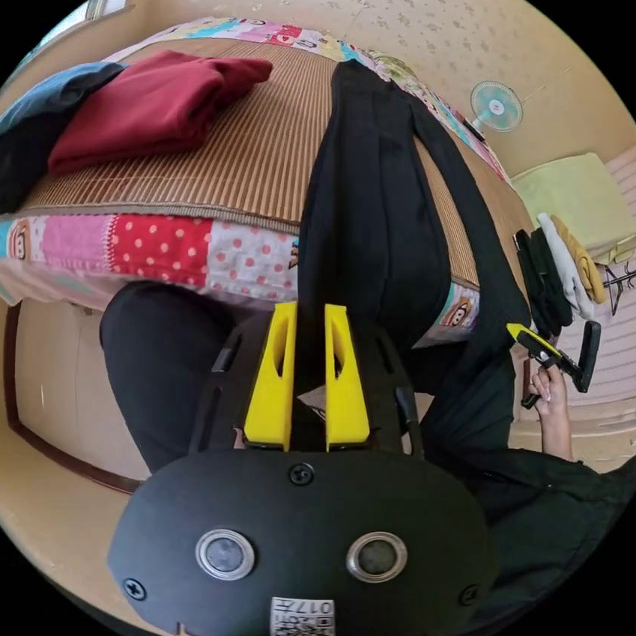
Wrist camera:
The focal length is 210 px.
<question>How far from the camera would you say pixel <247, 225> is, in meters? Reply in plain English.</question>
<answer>The camera is separated from pixel <247, 225> by 0.168 m.</answer>
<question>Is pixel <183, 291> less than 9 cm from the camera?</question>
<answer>no</answer>
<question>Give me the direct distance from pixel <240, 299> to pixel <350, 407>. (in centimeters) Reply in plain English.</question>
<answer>Measured in 3D, the distance from pixel <240, 299> to pixel <350, 407> is 16.4 cm.</answer>
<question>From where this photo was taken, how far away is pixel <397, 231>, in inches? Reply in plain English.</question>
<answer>The range from the camera to pixel <397, 231> is 8.2 in.</answer>
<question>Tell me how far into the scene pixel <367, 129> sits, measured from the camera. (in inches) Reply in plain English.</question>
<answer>Along the camera's viewing axis, pixel <367, 129> is 9.4 in out.</answer>
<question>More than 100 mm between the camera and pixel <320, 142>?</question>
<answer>yes</answer>
